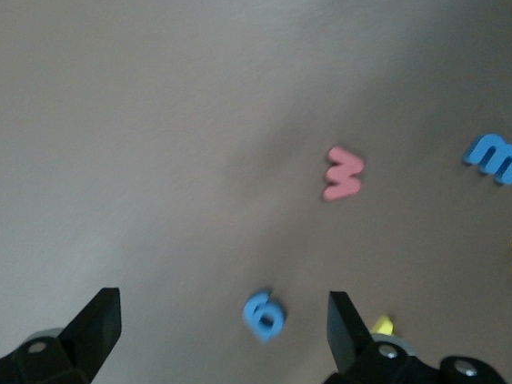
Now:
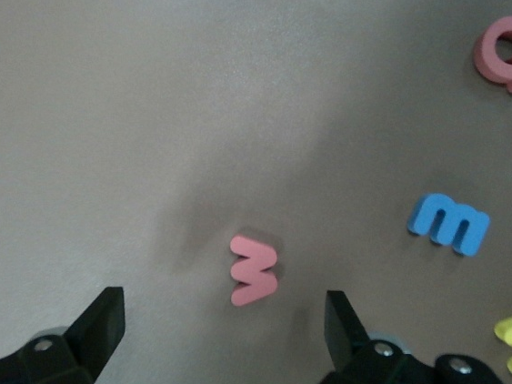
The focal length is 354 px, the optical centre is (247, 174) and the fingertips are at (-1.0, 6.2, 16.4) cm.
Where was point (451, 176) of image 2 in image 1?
[505, 122]
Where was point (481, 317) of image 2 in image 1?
[505, 233]
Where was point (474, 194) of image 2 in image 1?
out of view
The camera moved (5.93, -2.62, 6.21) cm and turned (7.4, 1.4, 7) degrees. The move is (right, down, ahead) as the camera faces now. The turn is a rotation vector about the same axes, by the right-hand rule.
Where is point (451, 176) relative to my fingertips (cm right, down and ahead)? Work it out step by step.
In image 1: (505, 122)
Lens distortion: small
Without the rotation = (505, 122) rotated by (-7.4, -1.4, -7) degrees = (483, 139)
Parallax in y = 139 - 176 = -37 px
Pixels from centre = 139 - 174 = -35 px
Depth = (focal length * move down - pixels from centre * move ahead) / parallax = (354 * (-2.62) - (-35) * 6.21) / (-37) = (-927.48 - (-217.35)) / (-37) = -710.13 / (-37) = 19.2 cm
Right of the camera = (x - centre x) * depth / focal length = (451 - 247) * 19.2 / 354 = 11.1 cm
Down from the camera = (y - centre y) * depth / focal length = (176 - 174) * 19.2 / 354 = 0.1 cm
From the fingertips = (right, down, depth) - fingertips = (11.1, 0.1, 19.2) - (-1.0, 6.2, 16.4) = (12.1, -6.1, 2.8) cm
Between the fingers? no
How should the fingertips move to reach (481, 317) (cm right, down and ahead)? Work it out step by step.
In image 1: (505, 233)
Lens distortion: small
Without the rotation = (505, 233) rotated by (-7.4, -1.4, -7) degrees = (506, 248)
Parallax in y = 248 - 317 = -69 px
Pixels from centre = 248 - 174 = 74 px
Depth = (focal length * move down - pixels from centre * move ahead) / parallax = (354 * (-2.62) - 74 * 6.21) / (-69) = (-927.48 - 459.54) / (-69) = -1387.02 / (-69) = 20.1 cm
Right of the camera ~ 13.5 cm
Down from the camera ~ 8.2 cm
From the fingertips = (right, down, depth) - fingertips = (13.5, 8.2, 20.1) - (-1.0, 6.2, 16.4) = (14.5, 2.0, 3.7) cm
Between the fingers? no
